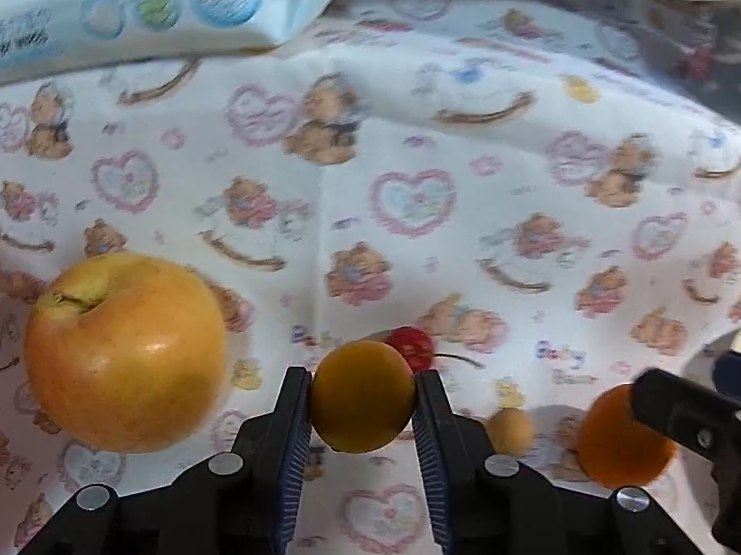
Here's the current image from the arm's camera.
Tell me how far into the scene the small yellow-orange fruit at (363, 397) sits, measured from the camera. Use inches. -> 4.1in
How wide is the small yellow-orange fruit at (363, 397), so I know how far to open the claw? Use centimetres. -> 2.6cm
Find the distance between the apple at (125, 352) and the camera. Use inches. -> 5.3in
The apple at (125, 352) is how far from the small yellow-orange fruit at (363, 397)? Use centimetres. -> 8.6cm
